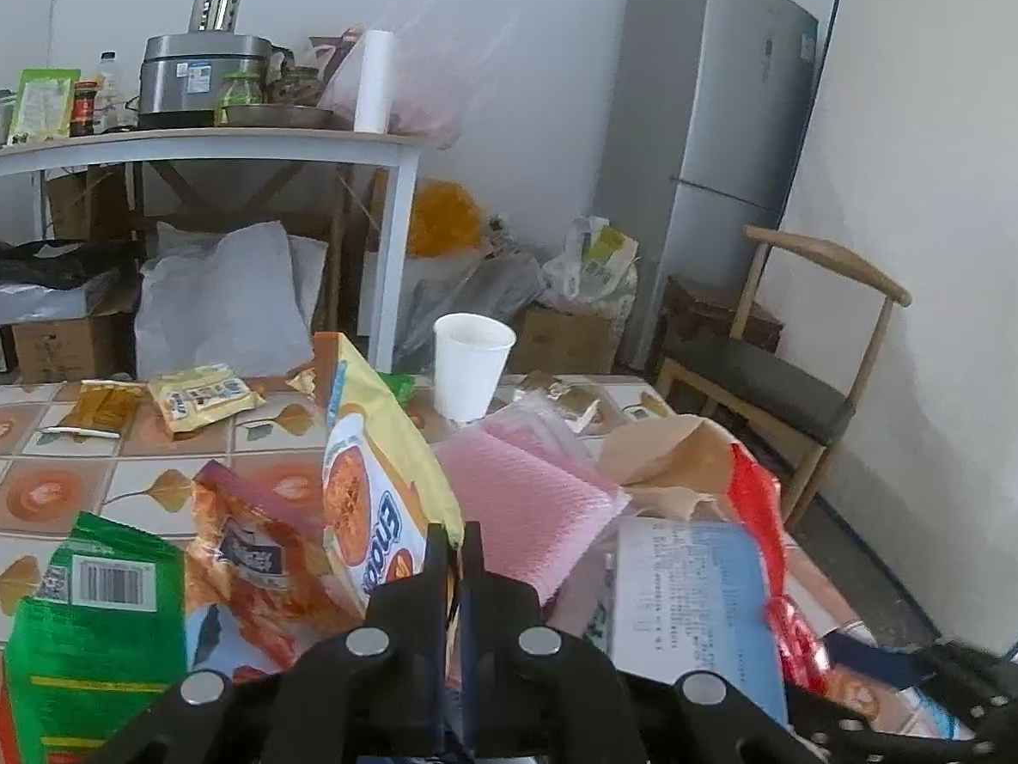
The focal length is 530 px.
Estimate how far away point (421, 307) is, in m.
1.60
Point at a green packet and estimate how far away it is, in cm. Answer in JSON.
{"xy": [96, 641], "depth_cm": 17.2}
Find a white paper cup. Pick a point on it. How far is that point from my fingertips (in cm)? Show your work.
Where the fingertips would meet: at (454, 548), depth ≈ 13.1 cm
White paper cup: at (473, 345), depth ≈ 45.3 cm
Forward = object depth - fingertip depth = 45.3 - 13.1 = 32.2 cm
Right of the fingertips ≈ 1.6 cm
Down from the fingertips ≈ -9.0 cm
Distance = √(forward² + right² + down²) = √(32.2² + 1.6² + (-9.0)²) = 33.5 cm
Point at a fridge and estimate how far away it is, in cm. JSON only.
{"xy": [716, 51], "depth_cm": 130.7}
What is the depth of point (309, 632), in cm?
18.7
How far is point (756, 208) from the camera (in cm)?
161.5
